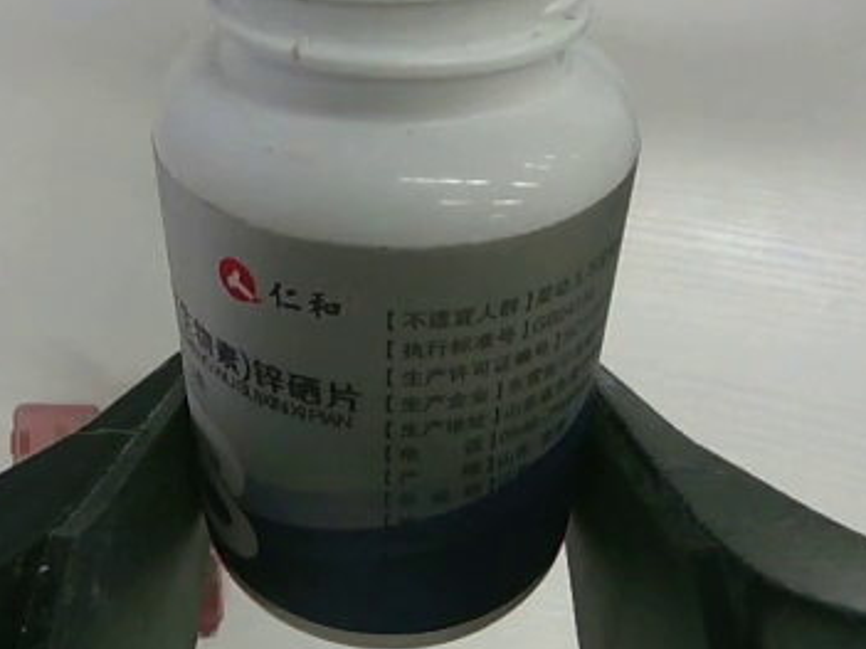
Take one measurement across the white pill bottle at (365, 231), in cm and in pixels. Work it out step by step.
Physical size ≈ 4.6 cm
Opposite edges: (158, 194), (612, 276)
Size in pixels = √((612 - 158)² + (276 - 194)²) = 461 px
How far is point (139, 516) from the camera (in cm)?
10.0
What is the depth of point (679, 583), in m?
0.083
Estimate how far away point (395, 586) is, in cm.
10.6
